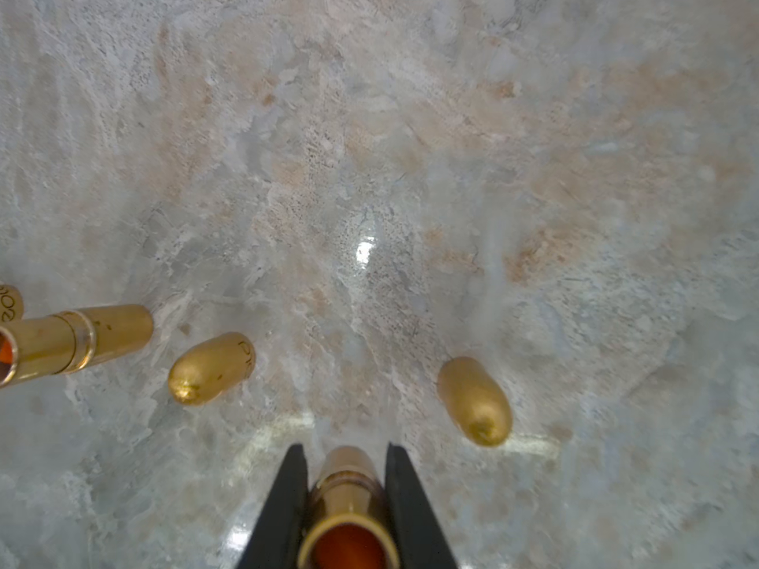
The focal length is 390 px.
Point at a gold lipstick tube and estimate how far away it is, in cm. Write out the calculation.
Position in the image: (12, 353)
Opposite edges: (52, 315), (65, 372)
Apparent span = √((65 − 52)² + (372 − 315)²) = 58 px
True span ≈ 1.7 cm
Distance = focal length × true span ÷ apparent span = 390 × 1.7 ÷ 58 = 11.4 cm
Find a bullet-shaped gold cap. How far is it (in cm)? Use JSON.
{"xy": [486, 411], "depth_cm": 11.3}
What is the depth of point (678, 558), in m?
0.138
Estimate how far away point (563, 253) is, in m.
0.149
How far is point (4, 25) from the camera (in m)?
0.179
